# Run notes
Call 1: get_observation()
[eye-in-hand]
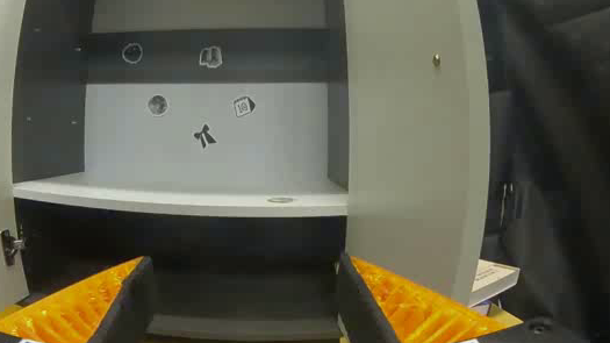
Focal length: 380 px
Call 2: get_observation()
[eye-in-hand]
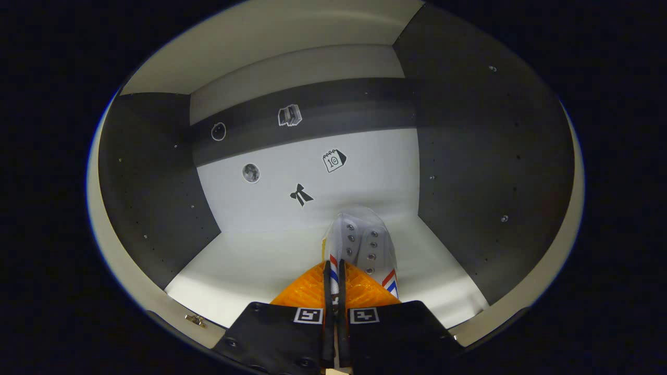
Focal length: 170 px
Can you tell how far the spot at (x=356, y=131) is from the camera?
269 mm

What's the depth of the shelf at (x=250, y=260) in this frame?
257 mm

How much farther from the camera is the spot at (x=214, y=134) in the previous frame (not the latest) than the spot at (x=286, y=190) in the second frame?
386 mm

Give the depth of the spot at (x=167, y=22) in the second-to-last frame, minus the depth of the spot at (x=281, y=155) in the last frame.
366 mm

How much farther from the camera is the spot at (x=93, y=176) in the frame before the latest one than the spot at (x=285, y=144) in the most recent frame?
396 mm

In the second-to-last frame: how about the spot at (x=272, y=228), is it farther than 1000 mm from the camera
no

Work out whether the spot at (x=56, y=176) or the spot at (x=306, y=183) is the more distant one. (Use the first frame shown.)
the spot at (x=306, y=183)

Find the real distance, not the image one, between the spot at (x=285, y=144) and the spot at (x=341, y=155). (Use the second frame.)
103 mm

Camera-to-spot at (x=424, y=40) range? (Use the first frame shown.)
220 mm

